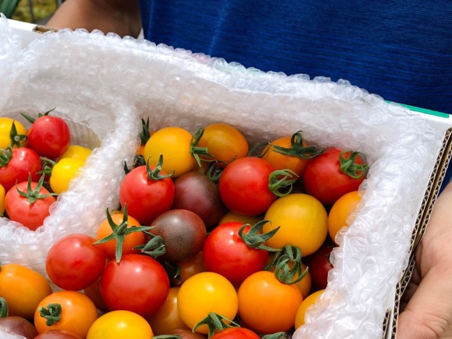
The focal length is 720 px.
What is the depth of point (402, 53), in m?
0.327
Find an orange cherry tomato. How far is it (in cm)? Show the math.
Position in the image: (65, 313)
Edge pixels: (35, 314), (97, 312)
Size in pixels = √((97 − 35)² + (314 − 312)²) = 62 px
Actual size ≈ 2.6 cm
Distance = focal length × actual size / size in pixels = 720 × 2.6 / 62 = 30.2 cm
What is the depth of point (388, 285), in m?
0.262
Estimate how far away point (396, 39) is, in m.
0.325
